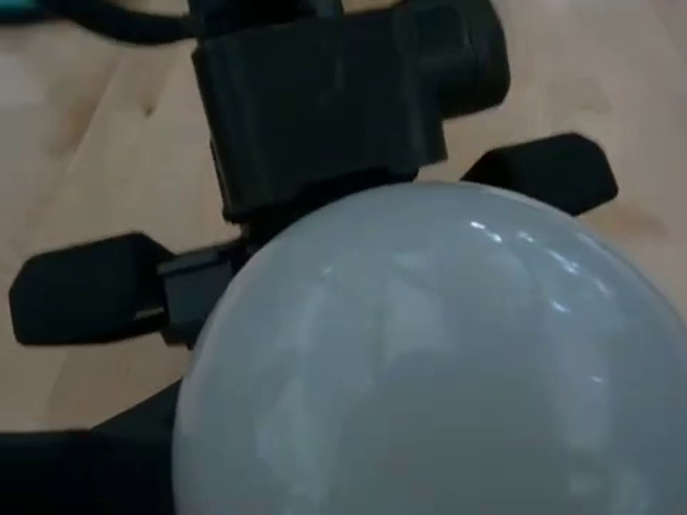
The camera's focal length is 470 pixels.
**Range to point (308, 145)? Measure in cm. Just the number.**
9.0

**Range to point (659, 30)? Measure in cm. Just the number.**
34.2

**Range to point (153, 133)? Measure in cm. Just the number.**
30.4

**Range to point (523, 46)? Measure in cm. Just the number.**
33.9

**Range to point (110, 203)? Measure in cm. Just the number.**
27.1

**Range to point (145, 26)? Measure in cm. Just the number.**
15.5

